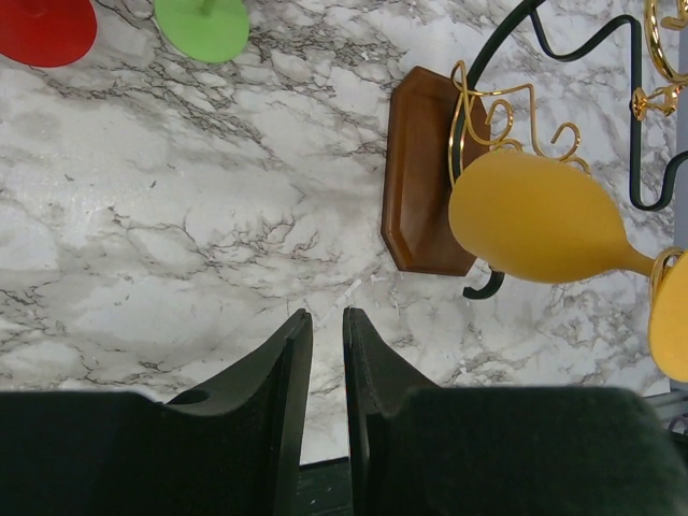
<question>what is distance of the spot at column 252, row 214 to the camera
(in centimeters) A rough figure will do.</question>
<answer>36 centimeters from the camera.</answer>
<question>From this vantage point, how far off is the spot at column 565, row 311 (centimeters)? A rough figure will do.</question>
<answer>It's roughly 58 centimeters from the lens.</answer>
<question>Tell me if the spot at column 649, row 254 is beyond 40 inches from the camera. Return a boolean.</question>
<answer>False</answer>
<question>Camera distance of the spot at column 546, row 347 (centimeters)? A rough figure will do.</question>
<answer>Looks like 56 centimeters.</answer>
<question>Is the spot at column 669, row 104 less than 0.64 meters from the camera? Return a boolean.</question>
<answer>True</answer>
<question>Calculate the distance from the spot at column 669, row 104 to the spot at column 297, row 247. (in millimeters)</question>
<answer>Close to 295 millimeters.</answer>
